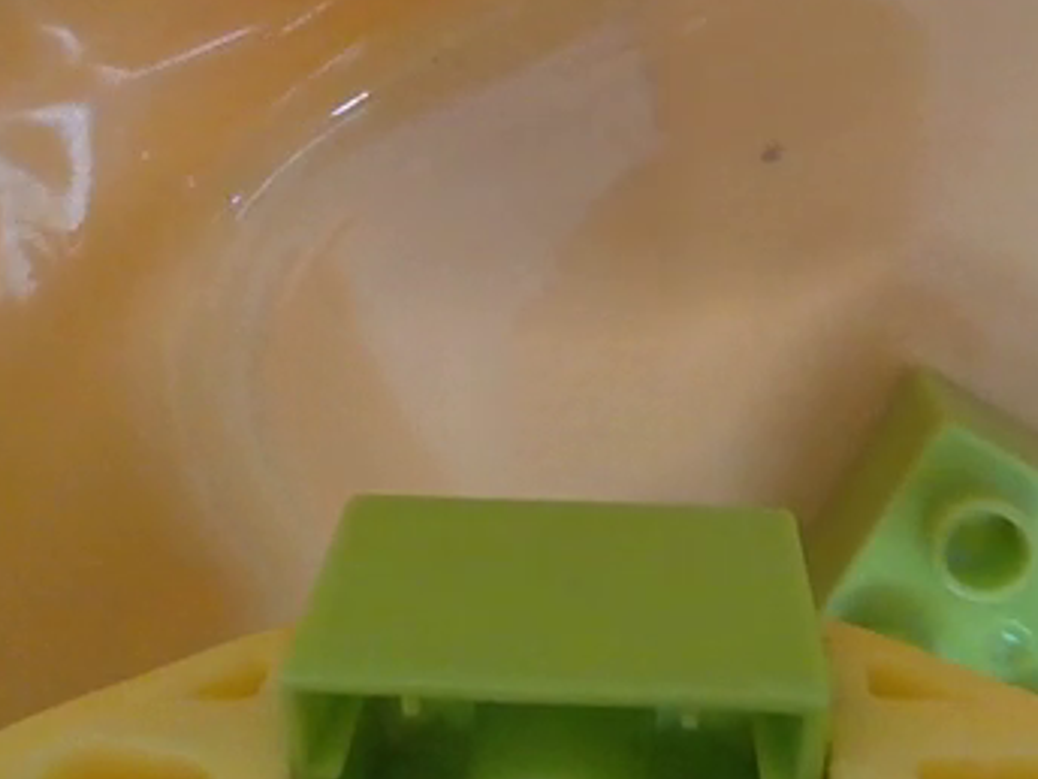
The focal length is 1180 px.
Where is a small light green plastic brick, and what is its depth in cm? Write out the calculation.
Pixel: (617, 647)
Opposite edges: (294, 735), (825, 735)
Size in pixels = 825 - 294 = 531 px
True size ~ 3.1 cm
Distance from the camera = focal length * true size / size in pixels = 1180 * 3.1 / 531 = 6.9 cm
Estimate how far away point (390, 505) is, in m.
0.082
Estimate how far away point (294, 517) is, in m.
0.129
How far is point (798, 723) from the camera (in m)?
0.068
